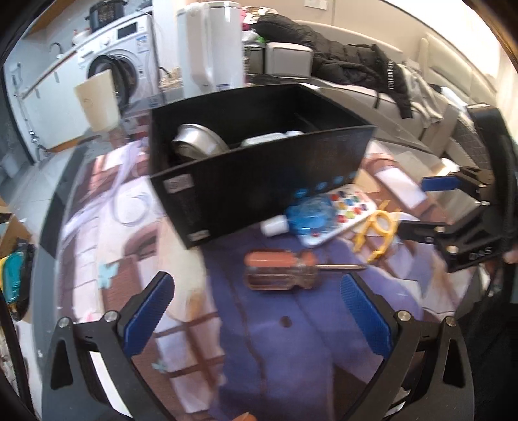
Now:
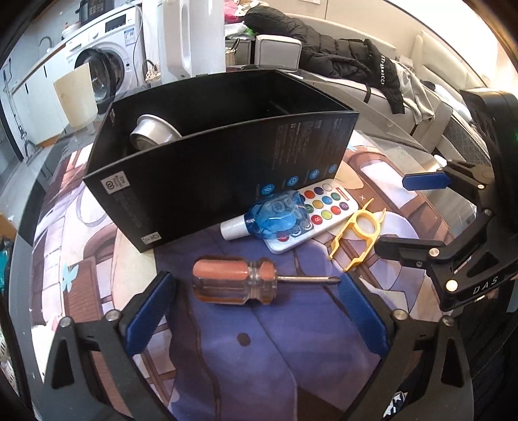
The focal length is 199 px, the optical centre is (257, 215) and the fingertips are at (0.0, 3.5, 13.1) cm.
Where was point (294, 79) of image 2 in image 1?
[317, 94]
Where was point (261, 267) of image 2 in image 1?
[303, 257]
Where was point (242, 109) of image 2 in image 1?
[272, 120]
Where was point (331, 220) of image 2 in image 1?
[354, 219]
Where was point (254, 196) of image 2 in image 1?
[290, 199]
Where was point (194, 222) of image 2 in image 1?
[238, 221]
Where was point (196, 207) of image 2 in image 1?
[243, 207]
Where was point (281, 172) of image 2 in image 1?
[312, 178]
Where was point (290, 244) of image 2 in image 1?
[322, 239]
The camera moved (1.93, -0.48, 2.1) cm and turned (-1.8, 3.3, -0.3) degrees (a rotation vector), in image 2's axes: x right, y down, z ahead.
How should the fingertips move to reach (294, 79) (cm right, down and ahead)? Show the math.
Same point in image 1: (317, 94)
Lens distortion: too large to triangulate
Estimated depth ~ 16.0 cm
Right of the camera ~ 3.6 cm
Down from the camera ~ -13.4 cm
Offset = (right, down, depth) - fingertips = (3.6, -13.4, 16.0) - (0.0, 3.5, 13.1) = (3.6, -16.9, 2.9) cm
Between the fingers? no
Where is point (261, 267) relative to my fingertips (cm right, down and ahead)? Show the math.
Same point in image 1: (303, 257)
Lens distortion: small
Corrected for the turn = (303, 257) rotated by (1.8, -3.3, 0.3) degrees = (291, 250)
Parallax in x = 291 - 261 = 30 px
Pixels from centre = 291 - 257 = 34 px
Depth = (focal length * move right - pixels from centre * move ahead) / parallax = (199 * 1.93 - 34 * 2.1) / 30 = (384.07 - 71.4) / 30 = 312.67 / 30 = 10.4 cm
Right of the camera = (x - centre x) * depth / focal length = (261 - 257) * 10.4 / 199 = 0.2 cm
Down from the camera = (y - centre y) * depth / focal length = (267 - 215) * 10.4 / 199 = 2.7 cm
Offset = (right, down, depth) - fingertips = (0.2, 2.7, 10.4) - (0.0, 3.5, 13.1) = (0.2, -0.8, -2.7) cm
Between the fingers? maybe
